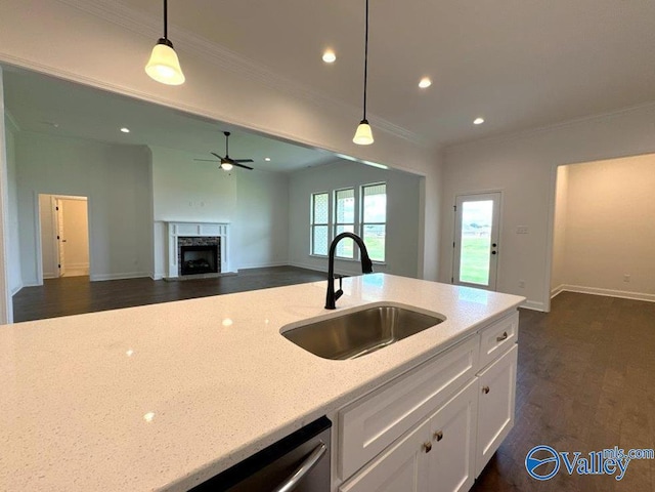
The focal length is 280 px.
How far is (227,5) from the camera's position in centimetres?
222

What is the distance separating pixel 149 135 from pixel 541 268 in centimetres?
757

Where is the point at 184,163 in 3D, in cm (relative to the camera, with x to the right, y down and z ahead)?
(-348, -201, 680)

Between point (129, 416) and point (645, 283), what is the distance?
790 centimetres

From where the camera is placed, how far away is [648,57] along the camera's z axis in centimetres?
272

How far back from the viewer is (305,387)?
27.4 inches

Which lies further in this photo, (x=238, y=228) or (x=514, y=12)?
(x=238, y=228)

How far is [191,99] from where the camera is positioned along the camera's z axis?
2.63 m

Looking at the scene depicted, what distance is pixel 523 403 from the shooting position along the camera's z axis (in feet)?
7.08

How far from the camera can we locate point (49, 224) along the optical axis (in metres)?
6.82

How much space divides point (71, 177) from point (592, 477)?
8.78 meters

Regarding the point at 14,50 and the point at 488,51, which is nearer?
the point at 14,50

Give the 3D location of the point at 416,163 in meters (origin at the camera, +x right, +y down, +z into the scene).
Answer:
(1.63, -1.52, 5.15)

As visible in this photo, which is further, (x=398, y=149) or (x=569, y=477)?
(x=398, y=149)

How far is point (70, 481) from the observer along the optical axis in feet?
1.39

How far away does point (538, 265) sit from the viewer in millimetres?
4559

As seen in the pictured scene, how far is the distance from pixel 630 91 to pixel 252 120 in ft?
14.8

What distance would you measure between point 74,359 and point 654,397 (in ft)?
12.1

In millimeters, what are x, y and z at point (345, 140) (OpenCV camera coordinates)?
(254, -1487, 3951)

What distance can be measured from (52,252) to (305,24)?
8.09 meters

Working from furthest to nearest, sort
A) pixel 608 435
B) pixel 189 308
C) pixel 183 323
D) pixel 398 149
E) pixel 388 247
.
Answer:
1. pixel 388 247
2. pixel 398 149
3. pixel 608 435
4. pixel 189 308
5. pixel 183 323

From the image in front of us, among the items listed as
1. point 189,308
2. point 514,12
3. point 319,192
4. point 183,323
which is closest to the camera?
point 183,323

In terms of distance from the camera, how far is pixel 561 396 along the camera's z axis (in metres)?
2.23
